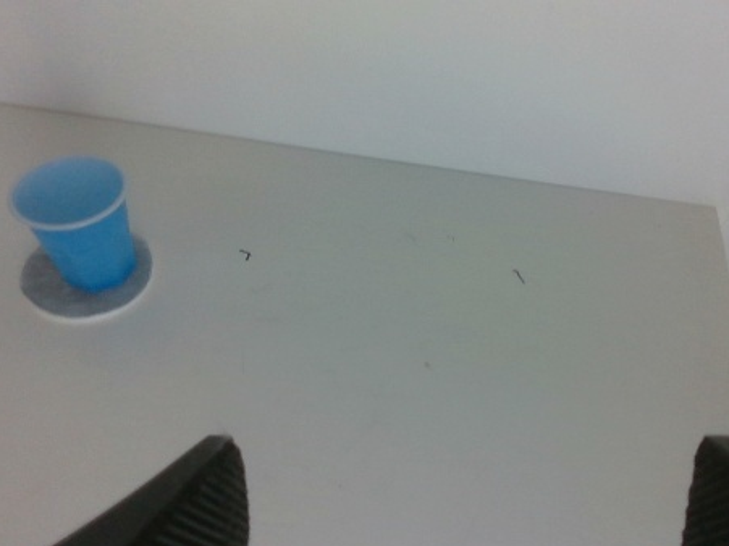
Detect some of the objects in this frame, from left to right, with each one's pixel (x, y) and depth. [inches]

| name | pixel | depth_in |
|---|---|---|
| gray round coaster | [41, 281] | 20.6 |
| blue plastic cup | [75, 207] | 19.1 |

